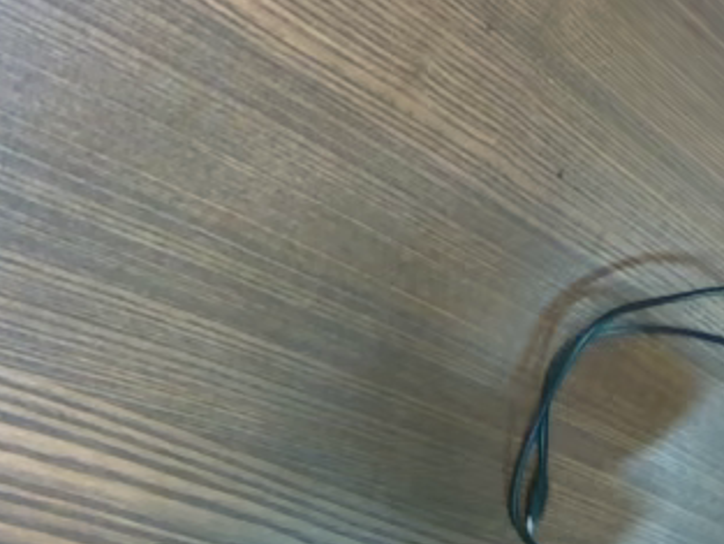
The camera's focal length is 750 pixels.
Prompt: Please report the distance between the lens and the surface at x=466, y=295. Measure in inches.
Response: Approximately 11.1in

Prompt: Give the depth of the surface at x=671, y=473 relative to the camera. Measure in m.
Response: Approximately 0.343m

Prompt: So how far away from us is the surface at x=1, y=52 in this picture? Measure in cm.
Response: Approximately 21.7cm

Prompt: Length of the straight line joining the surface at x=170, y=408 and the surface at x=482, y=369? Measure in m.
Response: Approximately 0.116m

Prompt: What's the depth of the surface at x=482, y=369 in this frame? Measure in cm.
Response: Approximately 29.1cm

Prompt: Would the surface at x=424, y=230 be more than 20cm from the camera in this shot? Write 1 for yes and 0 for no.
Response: 1

